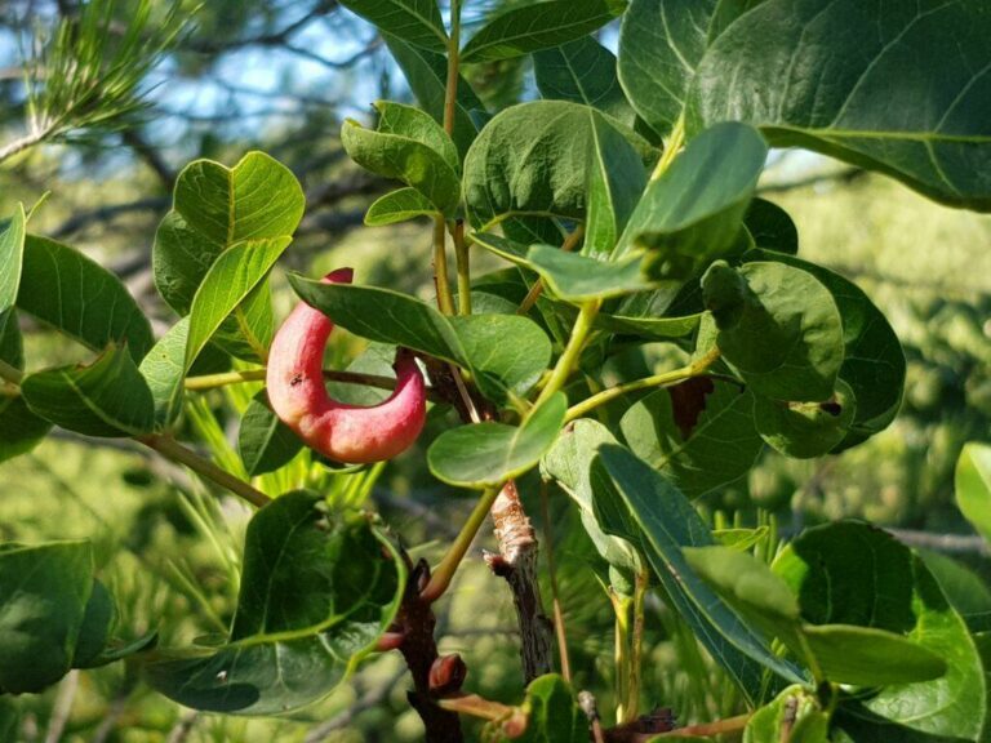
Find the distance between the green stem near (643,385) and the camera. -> 32.6 cm
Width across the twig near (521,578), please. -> 0.7 cm
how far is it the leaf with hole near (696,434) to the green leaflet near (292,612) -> 9.7 cm
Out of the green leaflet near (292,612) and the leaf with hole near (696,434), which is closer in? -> the green leaflet
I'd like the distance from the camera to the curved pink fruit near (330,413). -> 32.2 cm
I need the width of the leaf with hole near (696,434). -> 2.9 cm
